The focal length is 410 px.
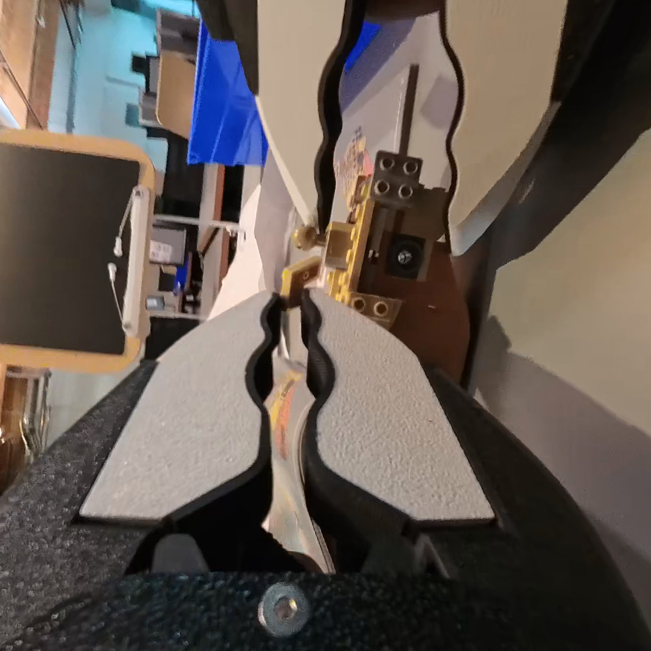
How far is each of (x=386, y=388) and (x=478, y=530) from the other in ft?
0.105

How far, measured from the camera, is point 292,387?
26.0 cm

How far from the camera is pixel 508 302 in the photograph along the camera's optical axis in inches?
6.06

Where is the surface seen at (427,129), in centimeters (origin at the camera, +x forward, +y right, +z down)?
(21.0, 4.8, -9.6)

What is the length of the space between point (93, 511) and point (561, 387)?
0.129 metres

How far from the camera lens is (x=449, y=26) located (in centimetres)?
10.9

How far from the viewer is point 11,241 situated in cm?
56.2

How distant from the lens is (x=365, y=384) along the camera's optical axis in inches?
3.52

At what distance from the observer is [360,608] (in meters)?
0.049

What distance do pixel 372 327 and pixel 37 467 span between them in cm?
7.8

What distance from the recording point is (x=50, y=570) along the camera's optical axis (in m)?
0.053

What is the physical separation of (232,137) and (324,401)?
0.386 metres

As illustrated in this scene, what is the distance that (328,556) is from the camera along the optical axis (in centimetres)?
21.7

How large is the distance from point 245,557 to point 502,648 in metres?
0.062

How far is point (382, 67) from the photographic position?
0.259 m

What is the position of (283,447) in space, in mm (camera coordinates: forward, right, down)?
(246, -27, 75)

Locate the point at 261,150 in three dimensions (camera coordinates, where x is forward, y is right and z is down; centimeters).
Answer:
(43.3, -7.2, -18.3)
